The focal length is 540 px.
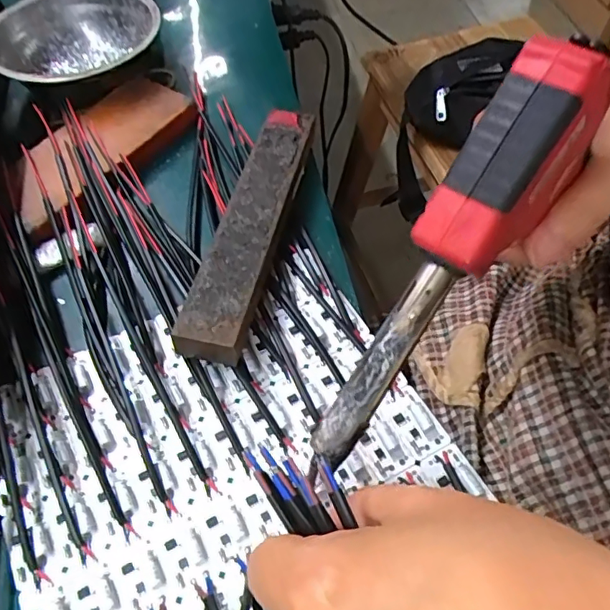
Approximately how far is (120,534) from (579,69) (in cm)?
25.3

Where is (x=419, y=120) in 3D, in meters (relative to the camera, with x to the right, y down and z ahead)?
(0.143, -0.230, 0.693)

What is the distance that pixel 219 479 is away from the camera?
9.78 inches

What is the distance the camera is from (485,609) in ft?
0.433

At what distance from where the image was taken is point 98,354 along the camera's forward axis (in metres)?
0.284

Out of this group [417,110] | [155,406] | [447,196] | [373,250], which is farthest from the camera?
[373,250]

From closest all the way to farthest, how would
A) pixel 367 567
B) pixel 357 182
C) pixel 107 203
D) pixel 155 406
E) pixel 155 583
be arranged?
pixel 367 567 < pixel 155 583 < pixel 155 406 < pixel 107 203 < pixel 357 182

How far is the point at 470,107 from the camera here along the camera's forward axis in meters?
0.672

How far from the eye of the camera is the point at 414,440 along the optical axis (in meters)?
0.255

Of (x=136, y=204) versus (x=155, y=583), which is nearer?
(x=155, y=583)

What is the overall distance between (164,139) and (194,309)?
0.529ft

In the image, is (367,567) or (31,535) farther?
(31,535)

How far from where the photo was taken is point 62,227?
1.068ft

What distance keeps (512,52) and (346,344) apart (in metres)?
0.557

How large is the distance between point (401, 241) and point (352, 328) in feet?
2.797

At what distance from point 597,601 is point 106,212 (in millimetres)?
308

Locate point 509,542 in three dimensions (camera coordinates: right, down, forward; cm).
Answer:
(5.5, 6.4, 14.4)

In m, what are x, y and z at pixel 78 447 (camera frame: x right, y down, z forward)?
(-0.110, 0.069, 0.259)

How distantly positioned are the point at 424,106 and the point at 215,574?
62.2 cm

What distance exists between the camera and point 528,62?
0.616 ft

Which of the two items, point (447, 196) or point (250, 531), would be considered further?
point (250, 531)

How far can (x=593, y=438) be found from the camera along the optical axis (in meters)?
0.259

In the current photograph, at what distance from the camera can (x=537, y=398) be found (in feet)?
0.952
